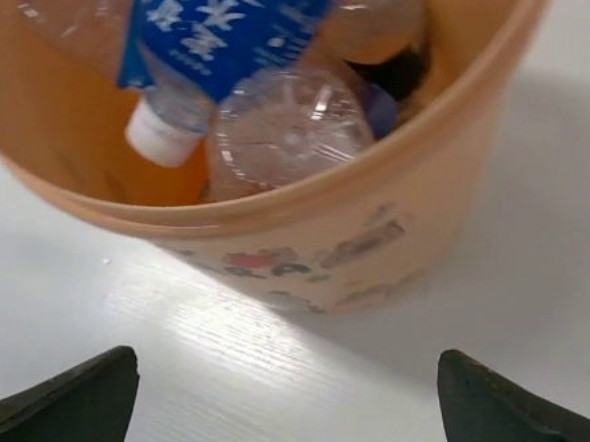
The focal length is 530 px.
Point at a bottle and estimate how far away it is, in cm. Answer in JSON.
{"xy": [291, 123], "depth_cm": 19.3}
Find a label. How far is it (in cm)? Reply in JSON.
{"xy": [218, 28], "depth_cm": 19.2}
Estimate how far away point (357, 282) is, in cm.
28.4
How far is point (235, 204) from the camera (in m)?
0.158
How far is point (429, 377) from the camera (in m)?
0.365
